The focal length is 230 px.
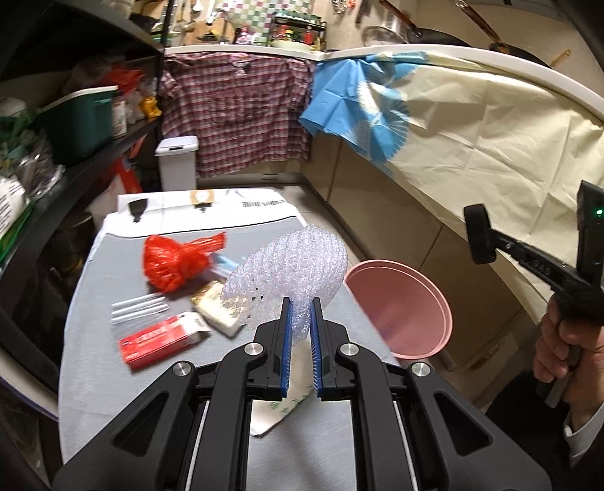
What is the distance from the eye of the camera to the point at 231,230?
0.450m

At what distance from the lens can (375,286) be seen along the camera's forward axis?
0.524 meters

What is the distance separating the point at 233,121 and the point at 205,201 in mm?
756

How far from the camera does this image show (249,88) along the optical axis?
0.936m

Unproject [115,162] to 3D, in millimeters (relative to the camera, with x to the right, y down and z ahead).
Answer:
(-634, -281, 560)

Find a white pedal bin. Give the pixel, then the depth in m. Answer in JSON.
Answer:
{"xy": [177, 162], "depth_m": 0.848}

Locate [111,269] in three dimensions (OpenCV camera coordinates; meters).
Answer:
(-0.324, 0.041, 0.293)

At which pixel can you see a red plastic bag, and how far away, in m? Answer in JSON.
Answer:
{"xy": [170, 260], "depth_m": 0.283}

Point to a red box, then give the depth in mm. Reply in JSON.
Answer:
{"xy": [159, 340], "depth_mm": 219}

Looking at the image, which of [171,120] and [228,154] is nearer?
[171,120]

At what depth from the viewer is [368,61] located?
1.970 feet

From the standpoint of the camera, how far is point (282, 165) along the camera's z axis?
1.302 meters

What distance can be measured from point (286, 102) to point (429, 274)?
1033mm

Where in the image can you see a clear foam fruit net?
[290, 271]

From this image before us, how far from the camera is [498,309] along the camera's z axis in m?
0.363

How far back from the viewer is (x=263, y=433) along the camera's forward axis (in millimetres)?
180

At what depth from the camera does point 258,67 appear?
87.7 cm

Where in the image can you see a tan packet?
[219,309]

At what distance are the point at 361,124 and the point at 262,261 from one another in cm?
71.5

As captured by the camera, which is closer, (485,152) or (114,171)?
(485,152)

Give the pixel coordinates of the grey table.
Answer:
(94, 295)

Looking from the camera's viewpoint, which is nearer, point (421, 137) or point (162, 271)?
point (162, 271)

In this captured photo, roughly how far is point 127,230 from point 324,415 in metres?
0.484
